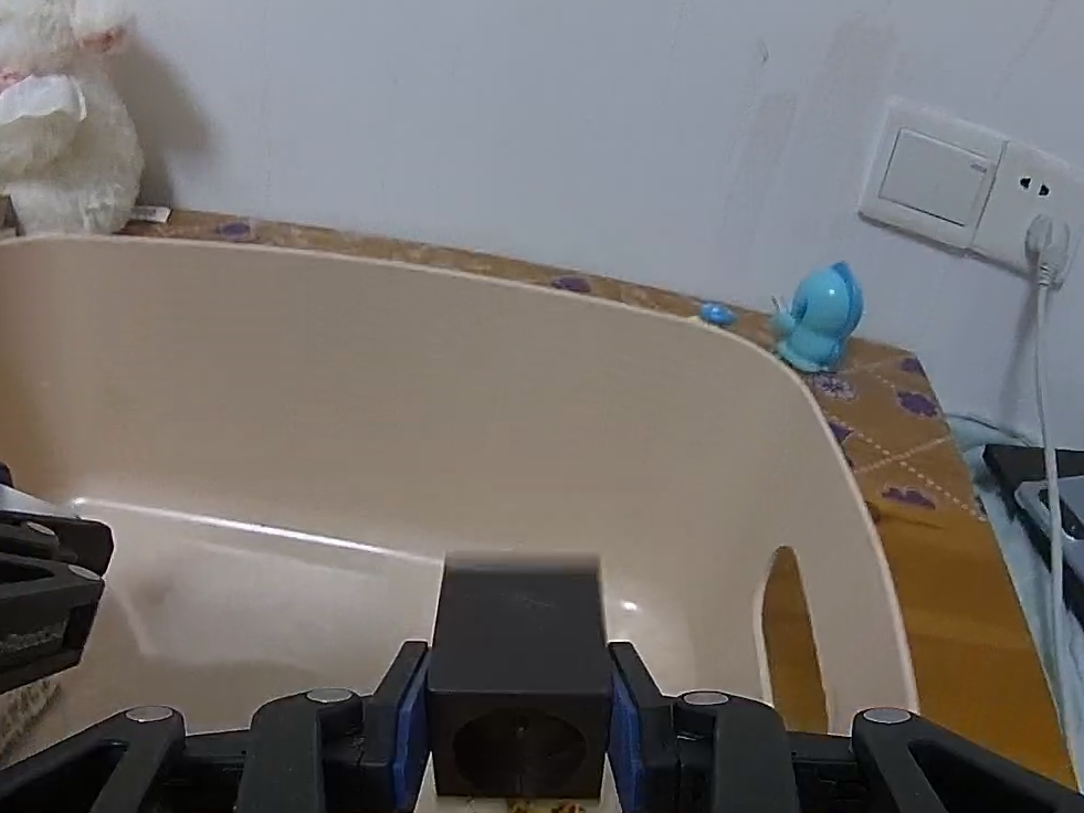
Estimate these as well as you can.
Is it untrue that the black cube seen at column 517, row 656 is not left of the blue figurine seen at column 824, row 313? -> yes
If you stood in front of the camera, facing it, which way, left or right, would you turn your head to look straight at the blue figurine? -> left
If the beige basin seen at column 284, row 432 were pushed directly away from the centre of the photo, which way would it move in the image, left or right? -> left
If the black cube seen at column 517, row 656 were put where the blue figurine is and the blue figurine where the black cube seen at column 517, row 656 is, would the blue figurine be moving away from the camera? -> no
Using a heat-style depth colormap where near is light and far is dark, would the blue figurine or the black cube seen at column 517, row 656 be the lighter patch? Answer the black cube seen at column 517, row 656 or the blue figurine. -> the black cube
